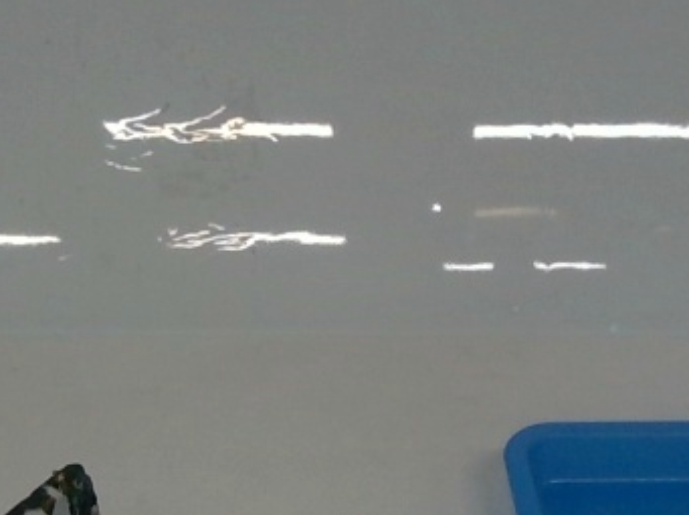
By how much does the camera's distance to the spot at (390,326) exceed its distance to the spot at (279,465)? Reply in plain English. Around 152 millimeters, I think.
I need to know which of the spot at (83,457) and the spot at (142,116) is farther from the camera. Reply in plain English. The spot at (142,116) lies farther out.
Where along the depth axis is the spot at (279,307), counting from the camera? Reply in plain English. Looks like 672 millimeters.
What's the distance from my viewpoint to the spot at (613,348)? Reply in plain English. Somewhere near 641 millimeters.
how far is it the spot at (83,457) to the spot at (483,356)
Reply in plain English. approx 301 millimeters
What's the depth of the spot at (483,356) in this frame? Reply in plain English. The camera is 634 millimeters from the spot at (483,356).
